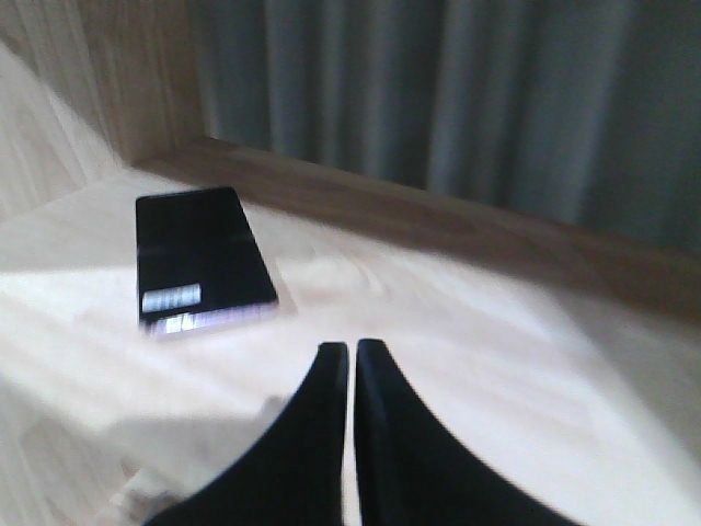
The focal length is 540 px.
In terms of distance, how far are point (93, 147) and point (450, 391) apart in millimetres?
350

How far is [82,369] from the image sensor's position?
284 millimetres

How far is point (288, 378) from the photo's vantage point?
0.28 m

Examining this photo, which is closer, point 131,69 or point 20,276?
point 20,276

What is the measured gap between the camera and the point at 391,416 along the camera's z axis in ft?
0.28

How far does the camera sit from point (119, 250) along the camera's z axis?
38.2 cm

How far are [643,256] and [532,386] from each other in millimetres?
165

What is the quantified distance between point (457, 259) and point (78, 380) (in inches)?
9.41

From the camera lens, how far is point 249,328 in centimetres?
31.3

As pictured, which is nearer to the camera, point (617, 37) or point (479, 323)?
point (479, 323)

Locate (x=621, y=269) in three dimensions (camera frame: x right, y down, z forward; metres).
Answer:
(0.177, 0.013, 0.369)

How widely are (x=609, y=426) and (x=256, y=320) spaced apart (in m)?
0.19

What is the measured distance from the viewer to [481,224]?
42.0 cm

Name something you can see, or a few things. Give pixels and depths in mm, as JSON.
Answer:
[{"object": "phone", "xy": [199, 260], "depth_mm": 362}]

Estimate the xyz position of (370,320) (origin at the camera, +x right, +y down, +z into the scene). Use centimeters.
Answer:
(0.9, 4.2, 32.0)

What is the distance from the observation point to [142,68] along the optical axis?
1.542 ft

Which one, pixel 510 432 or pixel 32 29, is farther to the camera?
pixel 32 29

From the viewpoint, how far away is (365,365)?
103 millimetres
